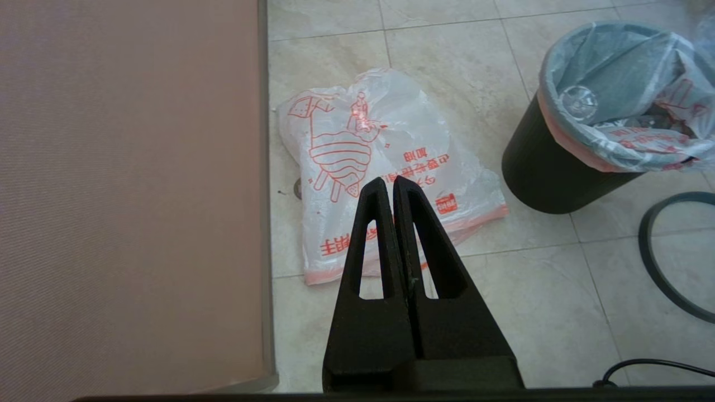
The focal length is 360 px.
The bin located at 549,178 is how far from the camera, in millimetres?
633 millimetres.
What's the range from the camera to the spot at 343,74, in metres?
0.931 metres.
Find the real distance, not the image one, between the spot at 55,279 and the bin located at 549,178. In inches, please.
26.2 inches.
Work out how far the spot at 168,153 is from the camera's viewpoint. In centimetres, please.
38.4 centimetres.
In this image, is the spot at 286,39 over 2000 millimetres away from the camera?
Nope.
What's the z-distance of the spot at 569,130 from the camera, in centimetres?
49.5 centimetres.
